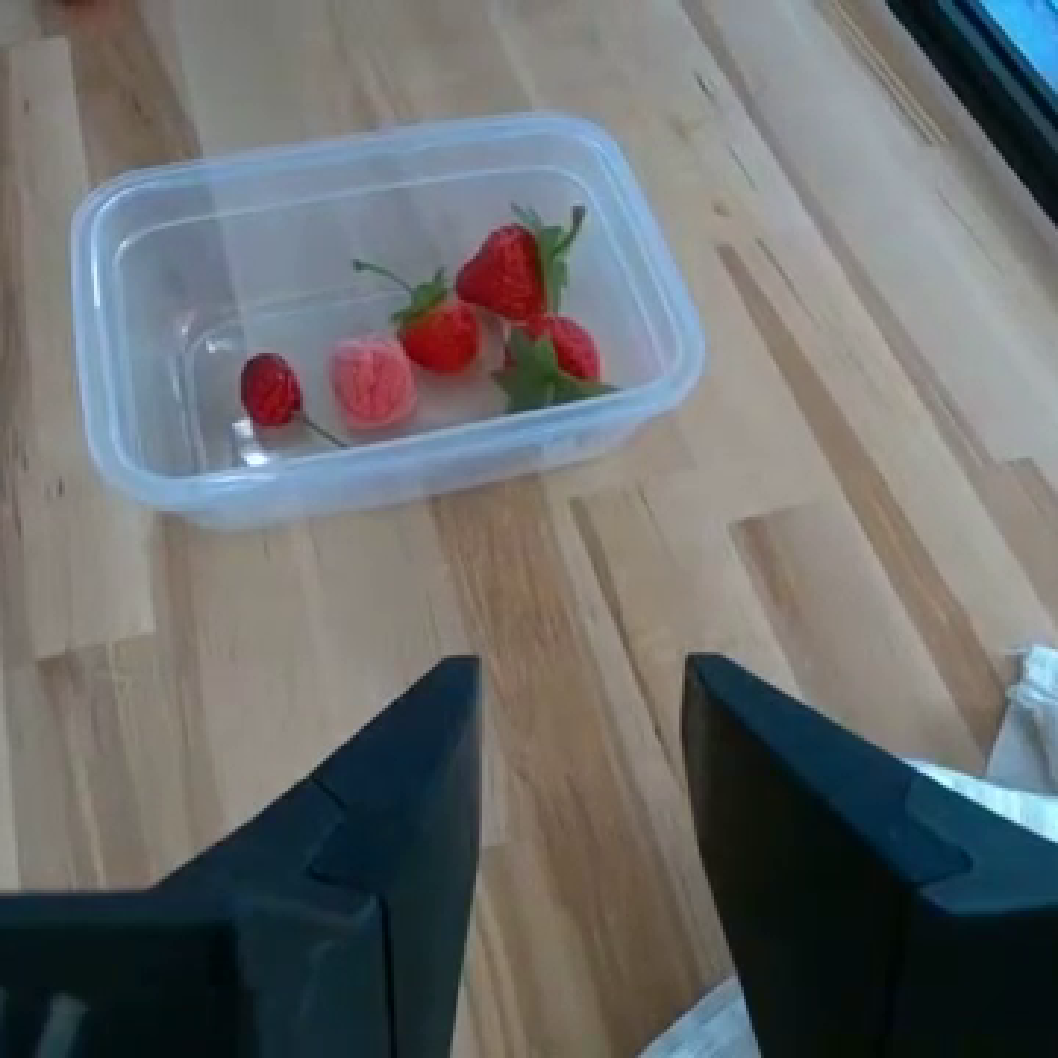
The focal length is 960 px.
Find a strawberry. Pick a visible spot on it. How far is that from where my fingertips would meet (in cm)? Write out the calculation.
Where the fingertips would meet: at (589, 700), depth ≈ 10.9 cm
Strawberry: at (509, 280), depth ≈ 32.8 cm
Forward = object depth - fingertip depth = 32.8 - 10.9 = 21.9 cm
Right of the fingertips ≈ -0.6 cm
Down from the fingertips ≈ -10.7 cm
Straight-line distance = sqrt(forward^2 + right^2 + down^2) = sqrt(21.9^2 + (-0.6)^2 + (-10.7)^2) = 24.4 cm
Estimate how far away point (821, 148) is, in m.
0.398
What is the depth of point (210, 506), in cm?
26.0
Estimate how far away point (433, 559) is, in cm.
29.7
